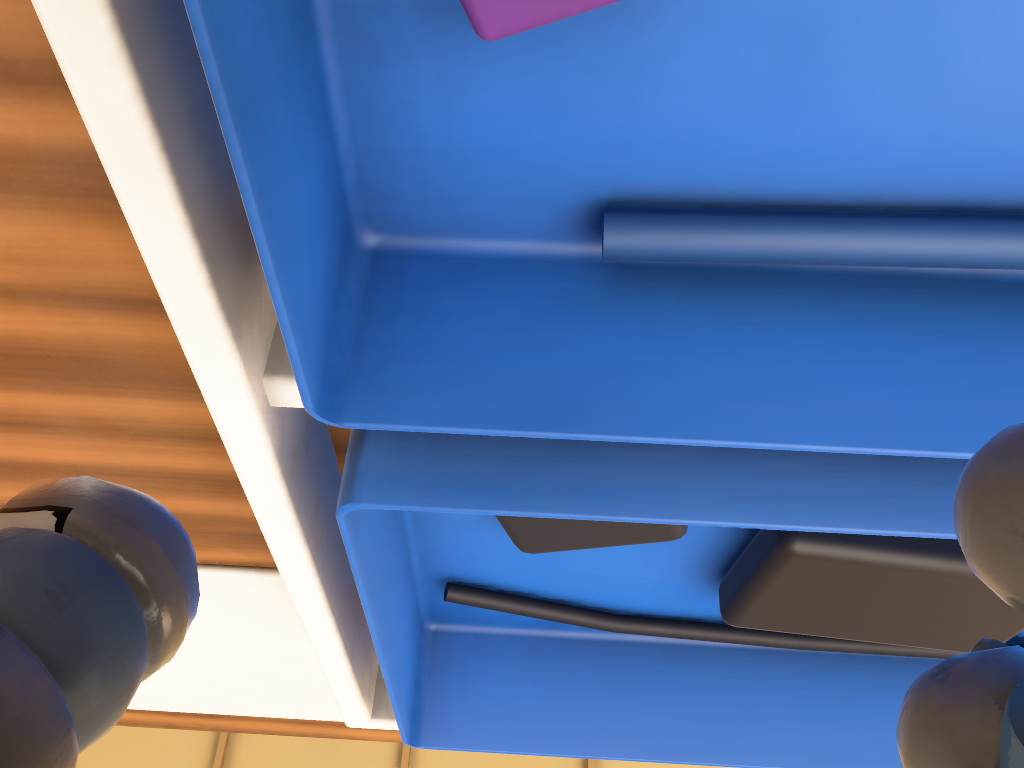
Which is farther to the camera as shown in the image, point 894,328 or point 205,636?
point 205,636

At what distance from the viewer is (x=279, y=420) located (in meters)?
0.323

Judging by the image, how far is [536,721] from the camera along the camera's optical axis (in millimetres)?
525

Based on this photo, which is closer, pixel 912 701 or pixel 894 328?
pixel 912 701

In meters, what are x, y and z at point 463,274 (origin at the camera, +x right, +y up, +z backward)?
(-0.015, 0.034, -0.301)

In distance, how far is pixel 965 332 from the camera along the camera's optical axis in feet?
0.945

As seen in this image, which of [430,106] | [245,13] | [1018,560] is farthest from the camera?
[430,106]

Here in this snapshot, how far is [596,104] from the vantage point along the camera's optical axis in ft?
0.857

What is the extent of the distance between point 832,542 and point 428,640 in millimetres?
244

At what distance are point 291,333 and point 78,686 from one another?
0.153m

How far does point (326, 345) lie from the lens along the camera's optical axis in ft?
0.902

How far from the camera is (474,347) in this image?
0.932 ft

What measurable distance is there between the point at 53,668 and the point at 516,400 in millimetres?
190

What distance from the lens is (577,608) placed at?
519 millimetres

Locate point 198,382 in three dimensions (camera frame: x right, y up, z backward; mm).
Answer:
(-92, 0, -286)

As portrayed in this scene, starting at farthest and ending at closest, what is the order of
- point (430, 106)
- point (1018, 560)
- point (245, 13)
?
point (430, 106) > point (245, 13) > point (1018, 560)

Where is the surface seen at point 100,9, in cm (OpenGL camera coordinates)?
(-7.9, 7.2, -18.7)

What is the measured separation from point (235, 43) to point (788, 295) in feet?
0.590

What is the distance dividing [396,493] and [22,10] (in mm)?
181

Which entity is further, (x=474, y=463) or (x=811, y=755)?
(x=811, y=755)

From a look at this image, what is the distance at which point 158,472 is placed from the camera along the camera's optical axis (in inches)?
19.73

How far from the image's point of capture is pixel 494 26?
0.700ft

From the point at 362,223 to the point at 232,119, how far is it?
0.115 metres
